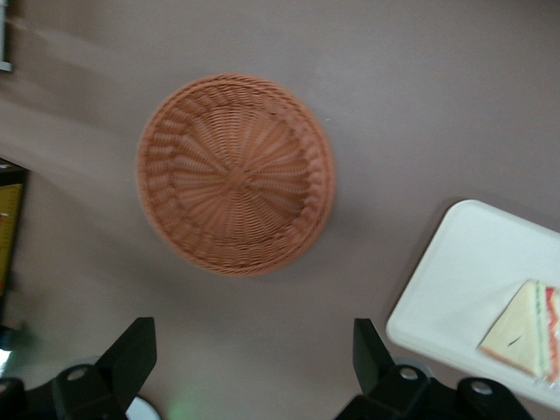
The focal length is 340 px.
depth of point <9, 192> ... 55.6 centimeters
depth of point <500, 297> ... 54.1 centimeters
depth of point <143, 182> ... 51.1 centimeters
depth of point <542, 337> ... 54.8 centimeters
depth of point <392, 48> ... 47.7 centimeters
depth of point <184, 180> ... 54.3 centimeters
